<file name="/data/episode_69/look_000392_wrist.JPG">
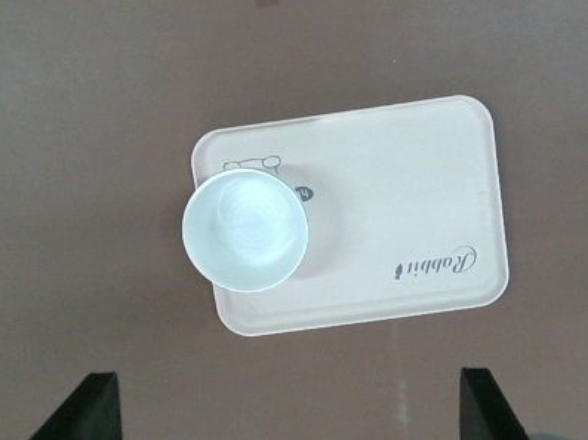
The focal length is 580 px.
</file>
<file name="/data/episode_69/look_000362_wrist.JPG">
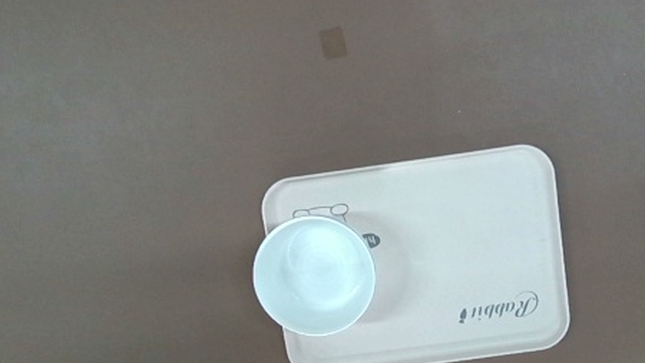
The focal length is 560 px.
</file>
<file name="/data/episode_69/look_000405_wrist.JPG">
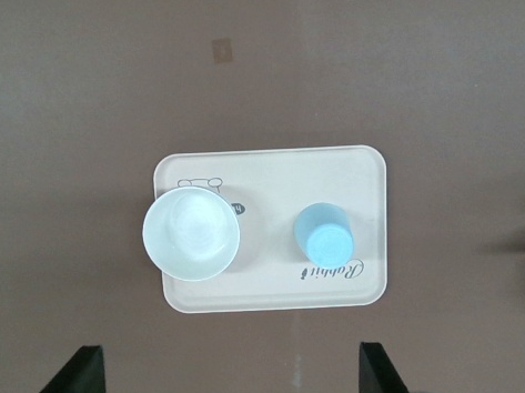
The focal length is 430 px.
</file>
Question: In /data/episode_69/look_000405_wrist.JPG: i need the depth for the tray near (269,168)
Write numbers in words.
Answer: twenty-two inches

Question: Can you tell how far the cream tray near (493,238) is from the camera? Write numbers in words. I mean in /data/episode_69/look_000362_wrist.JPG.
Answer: twenty-three inches

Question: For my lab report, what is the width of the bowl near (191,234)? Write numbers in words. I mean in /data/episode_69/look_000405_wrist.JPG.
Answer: five inches

